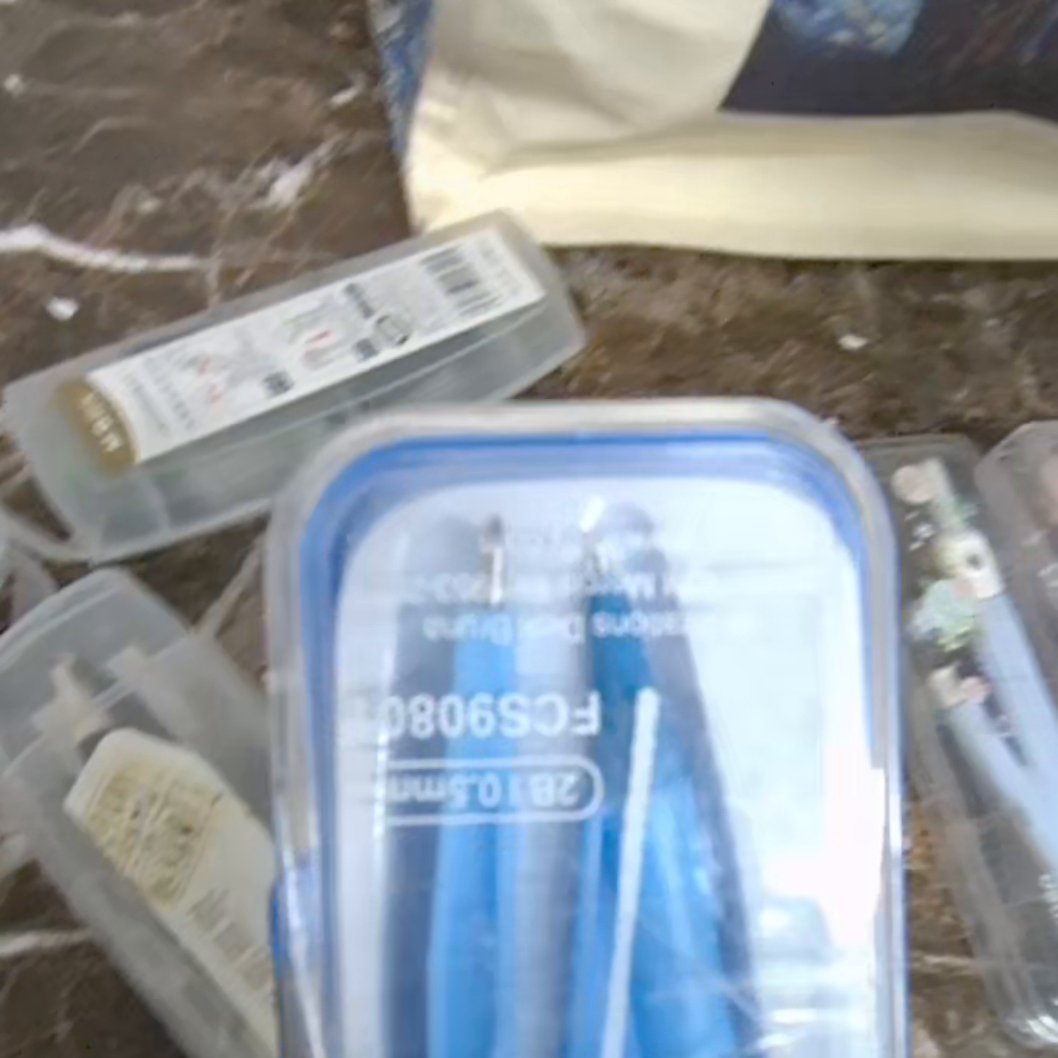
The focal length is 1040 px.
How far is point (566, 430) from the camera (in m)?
0.08
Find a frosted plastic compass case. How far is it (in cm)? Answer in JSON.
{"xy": [580, 602], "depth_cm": 8.1}
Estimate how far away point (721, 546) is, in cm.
8.3
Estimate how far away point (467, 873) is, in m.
0.08
